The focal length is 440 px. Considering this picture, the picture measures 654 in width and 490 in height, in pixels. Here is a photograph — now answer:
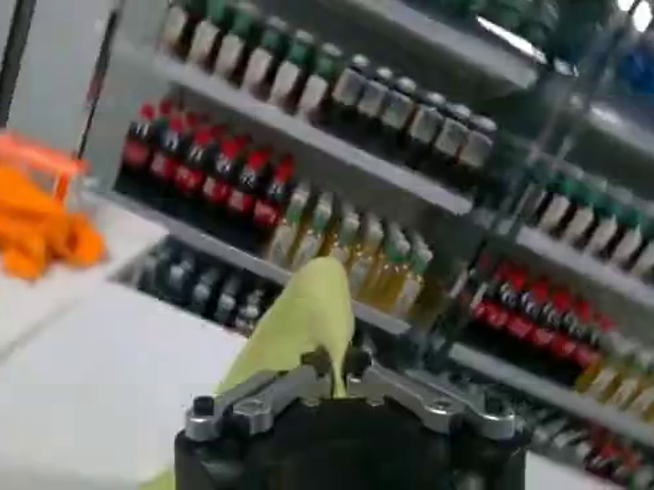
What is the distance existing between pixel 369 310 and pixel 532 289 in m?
0.452

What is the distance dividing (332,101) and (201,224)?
45.2 cm

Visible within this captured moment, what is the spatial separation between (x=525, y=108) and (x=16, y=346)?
1110 millimetres

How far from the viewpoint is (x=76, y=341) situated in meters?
0.470

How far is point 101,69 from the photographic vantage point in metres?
0.930

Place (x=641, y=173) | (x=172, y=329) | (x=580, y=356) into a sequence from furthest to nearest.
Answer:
(x=641, y=173) → (x=580, y=356) → (x=172, y=329)

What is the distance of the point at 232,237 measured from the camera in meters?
1.128

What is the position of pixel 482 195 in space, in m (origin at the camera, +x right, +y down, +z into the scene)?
(0.384, -0.124, 1.105)

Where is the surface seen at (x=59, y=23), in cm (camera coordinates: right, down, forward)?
(-98.3, -81.4, 156.9)

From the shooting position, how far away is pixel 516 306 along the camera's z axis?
1.208m

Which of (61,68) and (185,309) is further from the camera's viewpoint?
(61,68)

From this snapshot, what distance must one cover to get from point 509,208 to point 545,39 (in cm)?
42.7

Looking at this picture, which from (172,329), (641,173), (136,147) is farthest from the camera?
(641,173)

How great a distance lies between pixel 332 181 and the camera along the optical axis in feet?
4.554

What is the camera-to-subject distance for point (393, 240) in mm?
1174

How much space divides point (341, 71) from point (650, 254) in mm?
947

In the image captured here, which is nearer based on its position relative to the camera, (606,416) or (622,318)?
(606,416)

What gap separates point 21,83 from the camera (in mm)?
1618

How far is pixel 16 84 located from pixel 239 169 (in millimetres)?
1172

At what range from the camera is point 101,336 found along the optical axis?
49.6cm

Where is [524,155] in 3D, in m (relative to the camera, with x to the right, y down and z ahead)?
(0.439, -0.201, 0.999)

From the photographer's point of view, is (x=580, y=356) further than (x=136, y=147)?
Yes

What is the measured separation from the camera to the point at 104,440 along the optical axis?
0.376 metres
